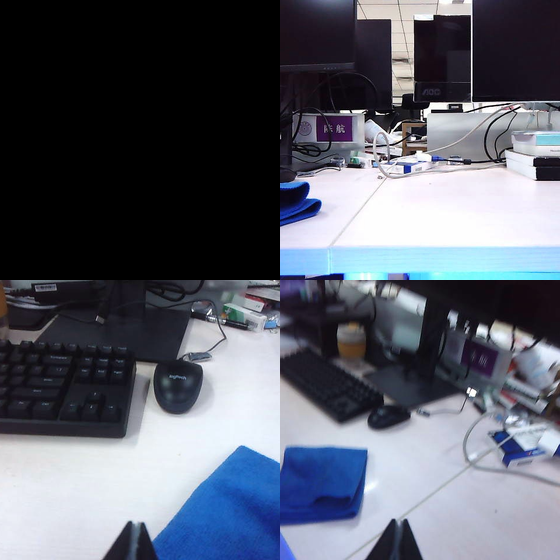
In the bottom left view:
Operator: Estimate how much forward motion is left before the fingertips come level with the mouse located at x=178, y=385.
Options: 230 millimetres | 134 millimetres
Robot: 230 millimetres
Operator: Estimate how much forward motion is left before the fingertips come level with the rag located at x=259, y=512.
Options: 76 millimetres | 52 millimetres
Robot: 76 millimetres
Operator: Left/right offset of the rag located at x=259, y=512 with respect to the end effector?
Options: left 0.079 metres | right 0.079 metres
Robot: right 0.079 metres
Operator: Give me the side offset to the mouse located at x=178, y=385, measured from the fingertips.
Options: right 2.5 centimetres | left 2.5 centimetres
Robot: right 2.5 centimetres
